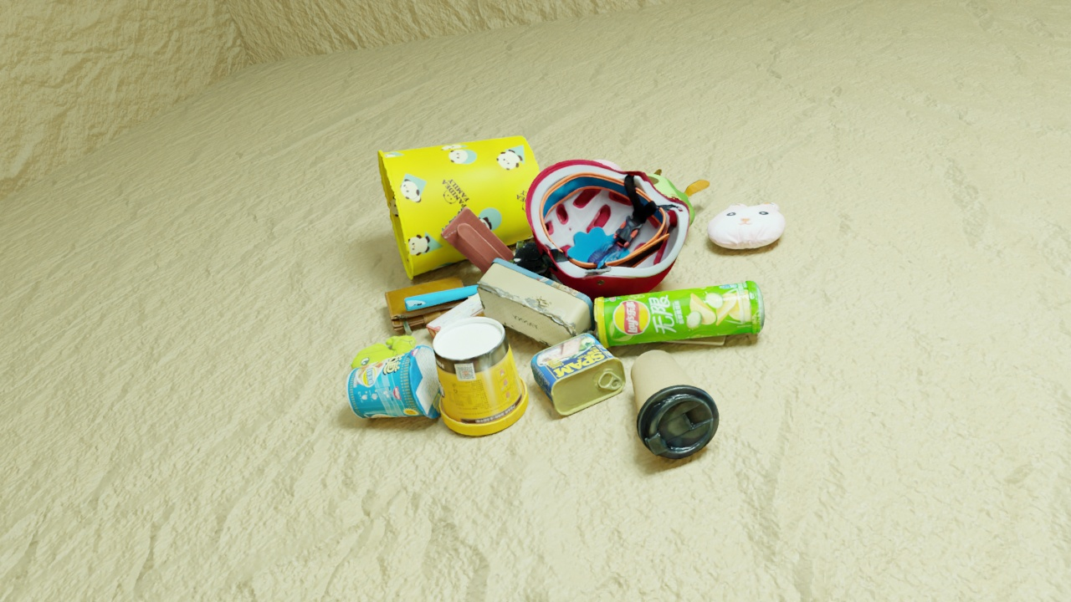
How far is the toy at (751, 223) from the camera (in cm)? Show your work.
Opposite edges: (707, 229), (785, 225)
True span parallel to the image plane ≈ 12.8 cm
Apparent span = √((785 − 707)² + (229 − 225)²) = 78 px
Focal length ≈ 770 px
Distance from the camera = focal length × true span ÷ apparent span = 770 × 12.8 ÷ 78 = 126.4 cm
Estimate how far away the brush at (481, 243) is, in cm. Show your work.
Opposite edges: (458, 212), (510, 260)
True span parallel to the image plane ≈ 11.6 cm
Apparent span = √((510 − 458)² + (260 − 212)²) = 71 px
Distance from the camera = focal length × true span ÷ apparent span = 770 × 11.6 ÷ 71 = 125.8 cm
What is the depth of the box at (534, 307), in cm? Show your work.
Opposite edges: (480, 279), (590, 329)
True span parallel to the image plane ≈ 17.2 cm
Apparent span = √((590 − 480)² + (329 − 279)²) = 121 px
Distance from the camera = focal length × true span ÷ apparent span = 770 × 17.2 ÷ 121 = 109.5 cm
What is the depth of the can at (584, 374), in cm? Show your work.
Opposite edges: (543, 392), (619, 359)
True span parallel to the image plane ≈ 10.8 cm
Apparent span = √((619 − 543)² + (392 − 359)²) = 83 px
Distance from the camera = focal length × true span ÷ apparent span = 770 × 10.8 ÷ 83 = 100.2 cm
